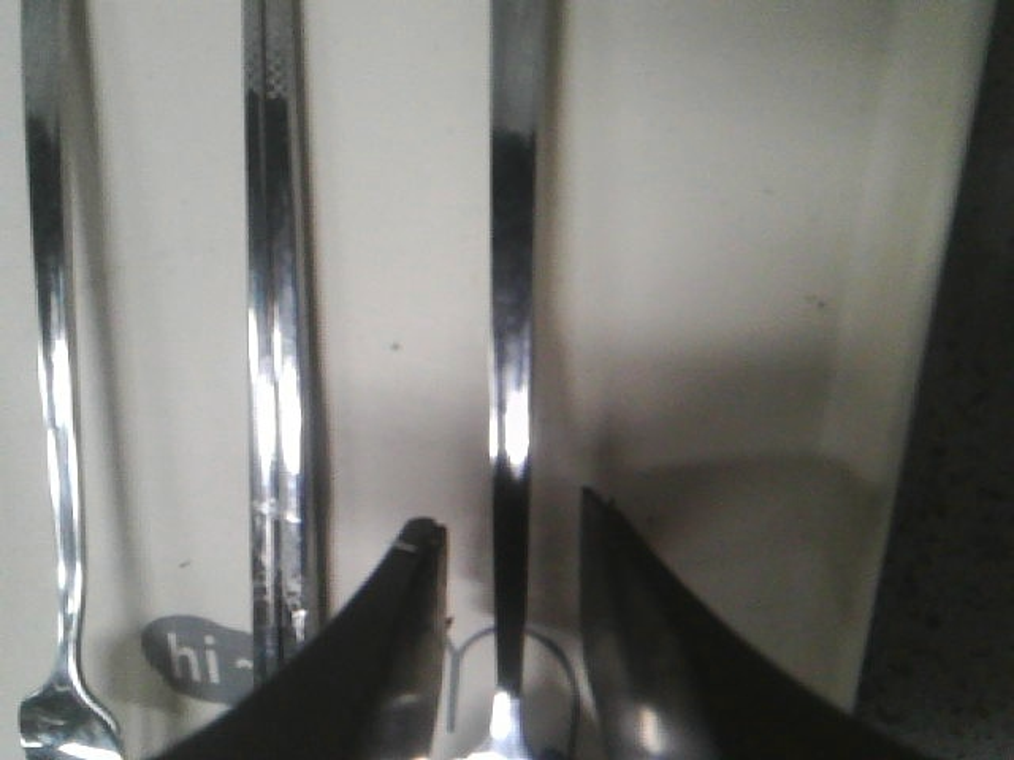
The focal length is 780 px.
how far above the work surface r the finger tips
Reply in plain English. To bring its tips level with the work surface, the hand must descend 2 cm.
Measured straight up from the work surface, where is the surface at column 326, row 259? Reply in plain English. Relative to the work surface, the height of the surface at column 326, row 259 is 0 cm.
